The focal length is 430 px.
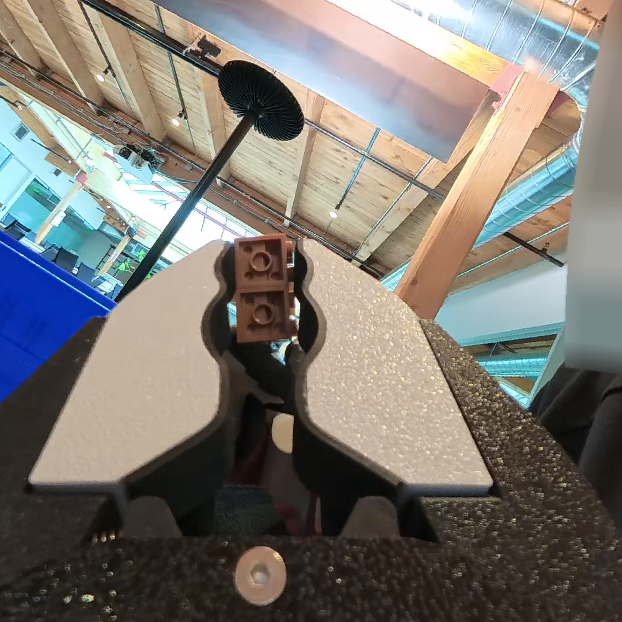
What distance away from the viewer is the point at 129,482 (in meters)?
0.06

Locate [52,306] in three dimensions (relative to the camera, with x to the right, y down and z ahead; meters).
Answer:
(-0.175, -0.003, 0.273)

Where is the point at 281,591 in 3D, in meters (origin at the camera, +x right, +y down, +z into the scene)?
(-0.004, 0.031, 0.050)

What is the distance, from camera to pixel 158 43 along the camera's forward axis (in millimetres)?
3633

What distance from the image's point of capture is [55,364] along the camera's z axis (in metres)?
0.08

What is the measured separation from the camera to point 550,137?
2.77 m

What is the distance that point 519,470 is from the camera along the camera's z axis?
6.9cm

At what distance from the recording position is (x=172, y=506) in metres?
0.07

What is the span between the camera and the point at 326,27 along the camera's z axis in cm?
240.0

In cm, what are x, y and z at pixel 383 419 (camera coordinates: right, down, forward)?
(1.1, 1.8, 7.5)

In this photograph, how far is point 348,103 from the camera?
7.667 feet

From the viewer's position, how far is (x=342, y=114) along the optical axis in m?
3.93
